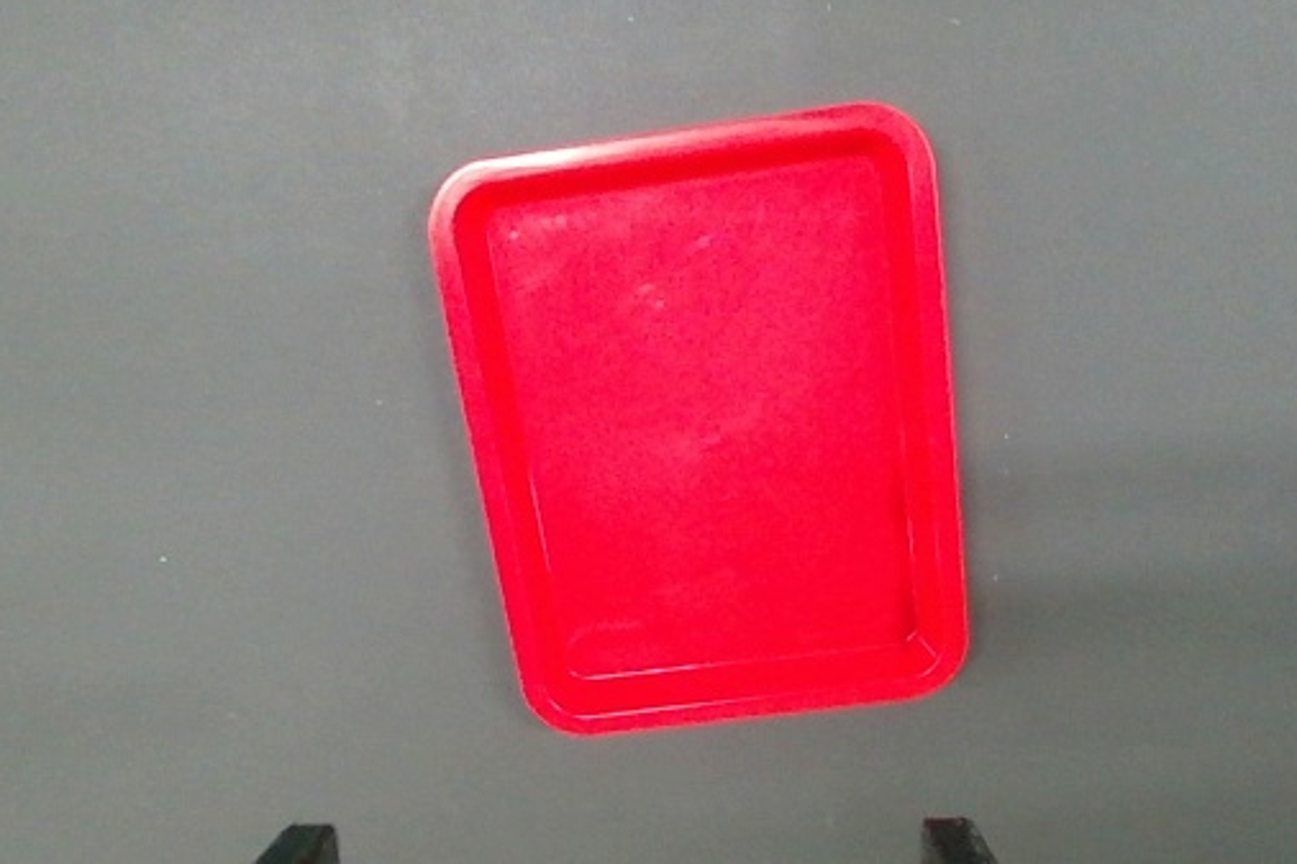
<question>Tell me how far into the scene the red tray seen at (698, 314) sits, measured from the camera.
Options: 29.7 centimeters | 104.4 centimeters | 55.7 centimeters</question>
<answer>55.7 centimeters</answer>
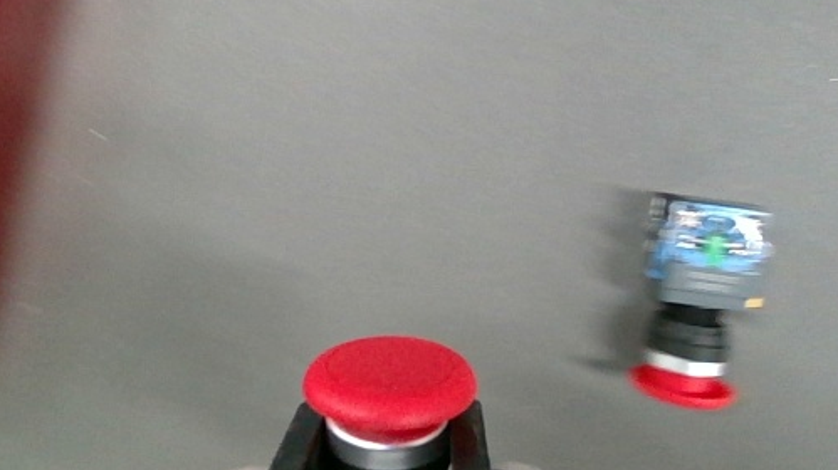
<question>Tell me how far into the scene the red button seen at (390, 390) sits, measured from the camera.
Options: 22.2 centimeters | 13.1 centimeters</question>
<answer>13.1 centimeters</answer>
